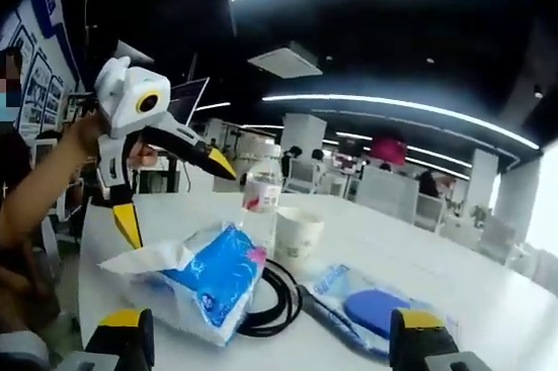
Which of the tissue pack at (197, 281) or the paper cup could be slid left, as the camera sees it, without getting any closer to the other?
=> the tissue pack
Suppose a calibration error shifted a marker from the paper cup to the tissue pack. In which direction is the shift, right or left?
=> left
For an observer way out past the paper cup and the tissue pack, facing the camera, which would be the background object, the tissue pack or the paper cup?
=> the tissue pack
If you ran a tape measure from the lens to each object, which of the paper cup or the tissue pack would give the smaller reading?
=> the tissue pack
